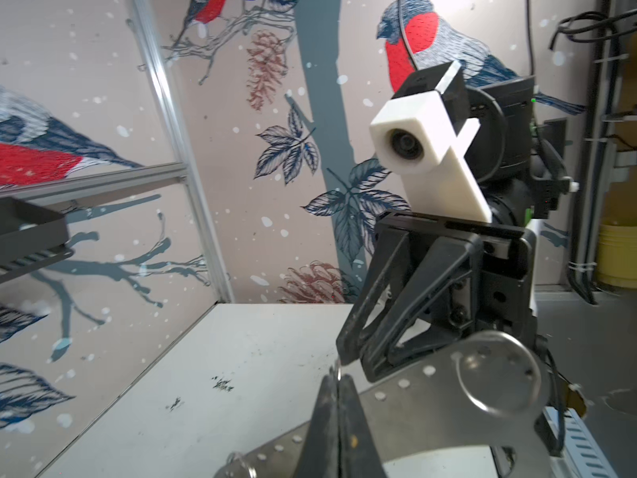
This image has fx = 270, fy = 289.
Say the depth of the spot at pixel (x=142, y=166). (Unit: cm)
approx. 72.2 centimeters
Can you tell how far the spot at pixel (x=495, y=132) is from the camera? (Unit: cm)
approx. 17.7 centimeters
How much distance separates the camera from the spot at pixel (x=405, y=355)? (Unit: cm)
approx. 13.8 centimeters
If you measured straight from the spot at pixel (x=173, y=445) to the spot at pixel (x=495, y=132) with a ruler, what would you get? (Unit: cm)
approx. 62.1 centimeters
